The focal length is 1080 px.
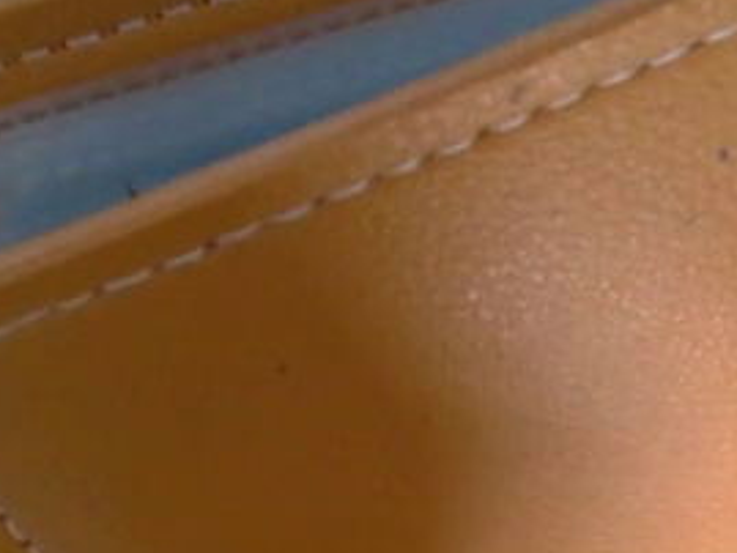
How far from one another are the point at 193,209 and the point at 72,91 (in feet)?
0.050

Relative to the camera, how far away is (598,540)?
0.080 meters

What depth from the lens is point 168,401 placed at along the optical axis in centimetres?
6.3

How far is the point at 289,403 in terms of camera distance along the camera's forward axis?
66mm

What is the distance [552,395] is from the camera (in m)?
0.072

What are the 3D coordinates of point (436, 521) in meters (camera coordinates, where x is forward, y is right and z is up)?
(0.075, 0.005, -0.017)

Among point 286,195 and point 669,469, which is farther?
point 669,469

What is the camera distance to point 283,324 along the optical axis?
0.206 feet

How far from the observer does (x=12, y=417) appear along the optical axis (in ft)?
0.198

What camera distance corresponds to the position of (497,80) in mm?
59

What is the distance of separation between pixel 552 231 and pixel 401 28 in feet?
0.053

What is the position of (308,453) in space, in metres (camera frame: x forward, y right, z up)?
(0.068, -0.004, -0.011)

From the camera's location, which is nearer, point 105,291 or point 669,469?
point 105,291

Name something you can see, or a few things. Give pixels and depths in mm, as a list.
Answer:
- card holder [560, 310]: 68 mm

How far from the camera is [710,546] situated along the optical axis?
8.5 centimetres

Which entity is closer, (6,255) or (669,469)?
(6,255)

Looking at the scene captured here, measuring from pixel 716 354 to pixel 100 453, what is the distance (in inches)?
1.65
